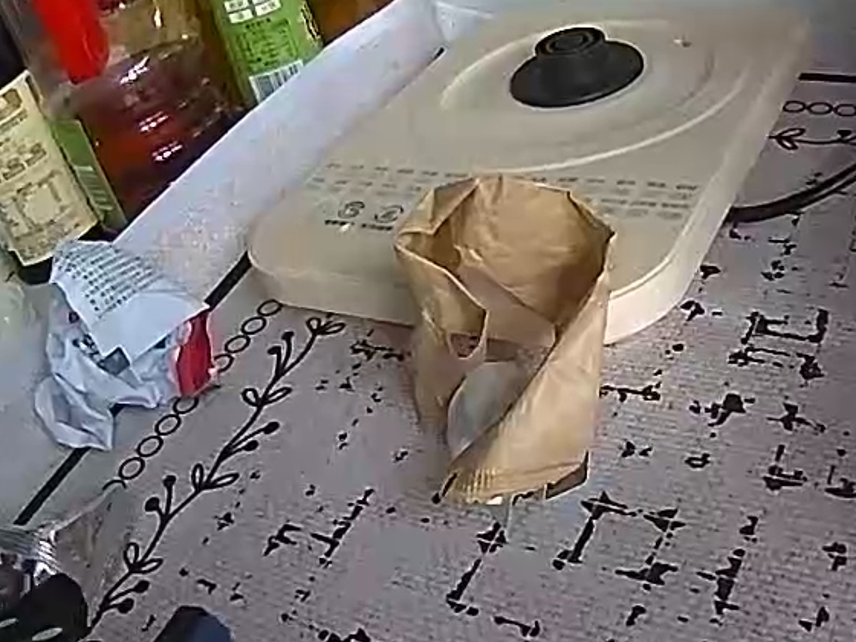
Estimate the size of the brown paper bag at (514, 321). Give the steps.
Physical span ≈ 8.2 cm
Opposite edges: (495, 176), (537, 493)
Span in pixels = sqrt((537 - 495)^2 + (493 - 176)^2) = 320 px
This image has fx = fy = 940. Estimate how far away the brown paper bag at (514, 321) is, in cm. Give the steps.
Distance = focal length * physical span / span in pixels = 940 * 8.2 / 320 = 24.1 cm
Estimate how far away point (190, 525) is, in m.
0.28
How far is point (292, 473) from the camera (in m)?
0.29
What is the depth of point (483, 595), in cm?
23.7
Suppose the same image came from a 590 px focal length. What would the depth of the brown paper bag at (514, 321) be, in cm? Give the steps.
Distance = focal length * physical span / span in pixels = 590 * 8.2 / 320 = 15.1 cm
